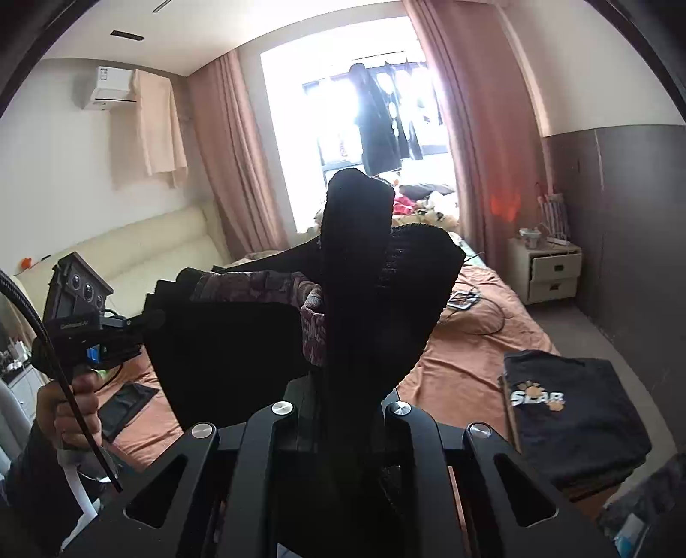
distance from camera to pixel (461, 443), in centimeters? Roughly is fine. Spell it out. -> Seven centimetres.
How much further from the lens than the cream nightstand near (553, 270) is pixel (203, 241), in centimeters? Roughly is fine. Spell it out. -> Fifty-nine centimetres.
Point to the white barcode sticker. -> Not in the image.
